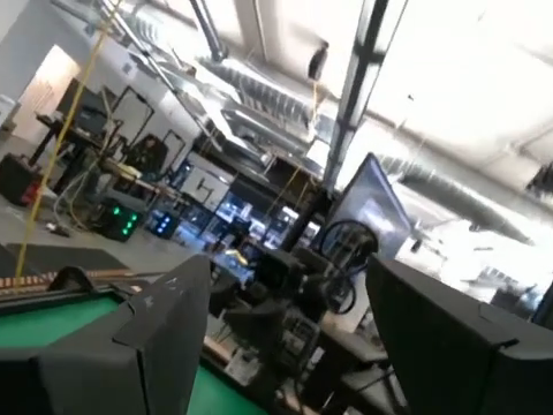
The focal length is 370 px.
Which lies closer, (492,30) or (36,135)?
(492,30)

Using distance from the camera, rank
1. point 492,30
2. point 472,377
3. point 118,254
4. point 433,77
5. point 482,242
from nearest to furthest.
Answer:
point 472,377 → point 492,30 → point 433,77 → point 118,254 → point 482,242

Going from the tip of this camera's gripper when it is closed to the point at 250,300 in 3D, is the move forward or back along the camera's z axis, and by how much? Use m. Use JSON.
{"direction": "forward", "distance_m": 0.360}

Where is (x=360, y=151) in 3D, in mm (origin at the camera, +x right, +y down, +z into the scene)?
(945, -638, 4355)

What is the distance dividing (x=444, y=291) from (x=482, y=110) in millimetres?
3971

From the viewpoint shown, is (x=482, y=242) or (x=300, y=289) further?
(x=482, y=242)

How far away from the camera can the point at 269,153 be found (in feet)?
19.007

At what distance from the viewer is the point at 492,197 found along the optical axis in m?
4.134

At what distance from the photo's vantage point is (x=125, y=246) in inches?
186.72

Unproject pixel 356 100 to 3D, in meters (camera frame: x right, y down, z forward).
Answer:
(0.656, -0.882, 3.152)

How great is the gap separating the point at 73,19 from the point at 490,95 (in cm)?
542.8

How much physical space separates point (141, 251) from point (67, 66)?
2.743 meters

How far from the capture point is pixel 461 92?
343.9 centimetres

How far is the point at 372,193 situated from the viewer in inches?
54.30

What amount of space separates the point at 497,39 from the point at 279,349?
3.169m

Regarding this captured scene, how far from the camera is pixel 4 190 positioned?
3.606 metres

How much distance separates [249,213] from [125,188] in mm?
1802

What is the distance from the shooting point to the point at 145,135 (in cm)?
532.9

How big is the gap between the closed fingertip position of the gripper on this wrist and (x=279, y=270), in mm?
370

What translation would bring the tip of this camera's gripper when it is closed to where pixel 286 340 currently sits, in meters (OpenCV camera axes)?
(0.008, 0.136, 0.329)

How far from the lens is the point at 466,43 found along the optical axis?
116.55 inches

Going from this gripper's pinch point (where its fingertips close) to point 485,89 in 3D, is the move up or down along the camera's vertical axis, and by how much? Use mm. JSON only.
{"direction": "up", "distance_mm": 1020}

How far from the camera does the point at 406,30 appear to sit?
313.8cm

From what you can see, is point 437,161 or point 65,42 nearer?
point 437,161

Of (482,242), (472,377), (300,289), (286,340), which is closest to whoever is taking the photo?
(472,377)

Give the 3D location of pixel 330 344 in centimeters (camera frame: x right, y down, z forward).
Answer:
(15.9, 41.0, 112.8)

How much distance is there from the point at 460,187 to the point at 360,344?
3493 mm
